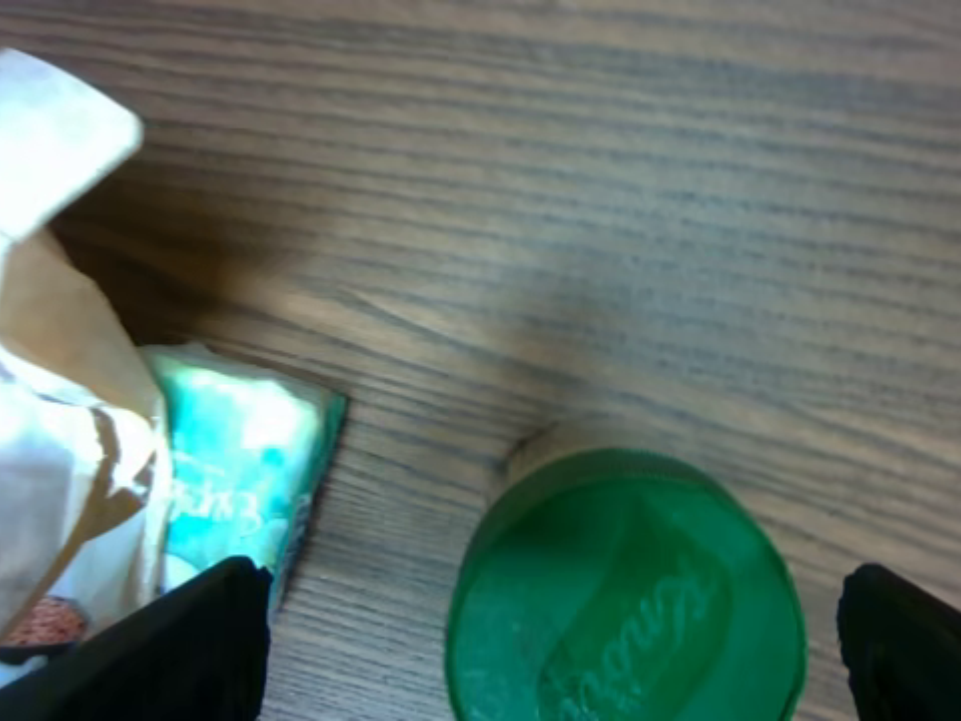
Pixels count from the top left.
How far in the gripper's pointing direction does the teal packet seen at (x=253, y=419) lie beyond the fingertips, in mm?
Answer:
Approx. 73 millimetres
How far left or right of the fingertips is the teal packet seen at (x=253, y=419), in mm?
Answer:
Left 83 millimetres
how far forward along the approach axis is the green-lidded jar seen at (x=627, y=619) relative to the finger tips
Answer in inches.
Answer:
Approx. 0.4 inches
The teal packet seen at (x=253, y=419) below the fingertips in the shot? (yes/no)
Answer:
No
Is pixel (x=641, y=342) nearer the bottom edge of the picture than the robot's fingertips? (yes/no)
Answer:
No
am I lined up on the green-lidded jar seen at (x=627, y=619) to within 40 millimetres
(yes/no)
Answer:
Yes
